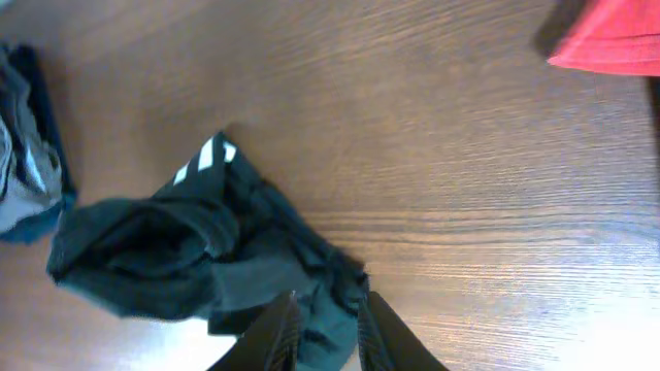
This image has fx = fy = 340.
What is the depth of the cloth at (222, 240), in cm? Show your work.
Physical size ≈ 24.0 cm
Edges: (98, 203), (366, 283)
Size in pixels = √((366 − 98)² + (283 − 203)²) = 280 px
Distance from the camera = focal length × physical size ÷ size in pixels = 340 × 24.0 ÷ 280 = 29.1 cm
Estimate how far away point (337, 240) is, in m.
0.32
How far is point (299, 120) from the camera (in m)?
0.33
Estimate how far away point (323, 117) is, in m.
0.32
